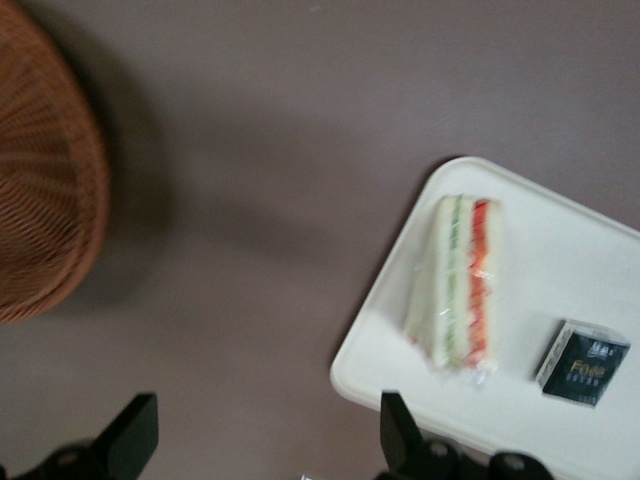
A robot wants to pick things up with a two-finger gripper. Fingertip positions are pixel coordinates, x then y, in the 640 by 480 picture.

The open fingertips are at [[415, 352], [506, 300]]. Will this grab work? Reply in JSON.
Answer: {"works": true}

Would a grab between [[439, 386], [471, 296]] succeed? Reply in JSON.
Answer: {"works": false, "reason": "slips"}

